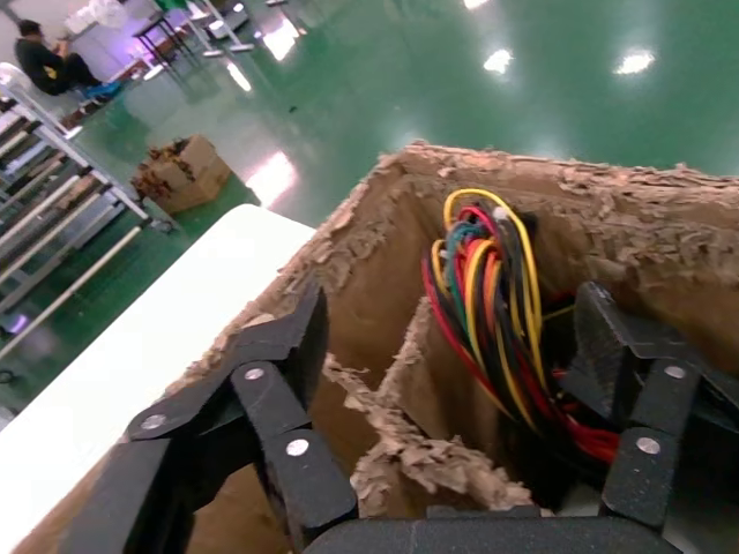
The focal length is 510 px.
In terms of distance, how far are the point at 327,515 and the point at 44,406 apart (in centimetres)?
94.5

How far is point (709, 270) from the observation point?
0.167 m

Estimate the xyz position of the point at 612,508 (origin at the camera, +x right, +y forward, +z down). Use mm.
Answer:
(35, 68, 33)

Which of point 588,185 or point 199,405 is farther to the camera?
point 588,185

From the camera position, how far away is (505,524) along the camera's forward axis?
64 millimetres

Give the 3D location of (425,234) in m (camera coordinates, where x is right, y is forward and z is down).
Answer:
(0.029, 0.260, -0.022)

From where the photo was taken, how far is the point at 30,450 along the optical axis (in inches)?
31.00

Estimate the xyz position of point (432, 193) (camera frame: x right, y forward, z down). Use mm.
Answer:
(31, 246, -41)

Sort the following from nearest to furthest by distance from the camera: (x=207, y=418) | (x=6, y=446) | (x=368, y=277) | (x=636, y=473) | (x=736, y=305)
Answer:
(x=636, y=473) → (x=207, y=418) → (x=736, y=305) → (x=368, y=277) → (x=6, y=446)

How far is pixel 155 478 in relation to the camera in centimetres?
8.6

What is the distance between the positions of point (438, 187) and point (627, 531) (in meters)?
0.196

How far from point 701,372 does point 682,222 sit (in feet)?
0.284

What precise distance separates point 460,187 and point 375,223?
4.4 cm

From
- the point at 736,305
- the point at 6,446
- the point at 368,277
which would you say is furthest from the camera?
the point at 6,446

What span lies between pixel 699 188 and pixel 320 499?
16.0cm

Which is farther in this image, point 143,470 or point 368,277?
point 368,277

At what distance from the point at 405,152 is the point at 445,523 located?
0.205 meters

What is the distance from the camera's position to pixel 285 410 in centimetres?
9.7

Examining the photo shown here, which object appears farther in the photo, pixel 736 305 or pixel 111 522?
pixel 736 305

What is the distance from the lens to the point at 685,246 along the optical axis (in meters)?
0.169

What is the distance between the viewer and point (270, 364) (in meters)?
0.113

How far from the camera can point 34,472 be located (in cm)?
74.6

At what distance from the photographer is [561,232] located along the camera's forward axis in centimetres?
20.3
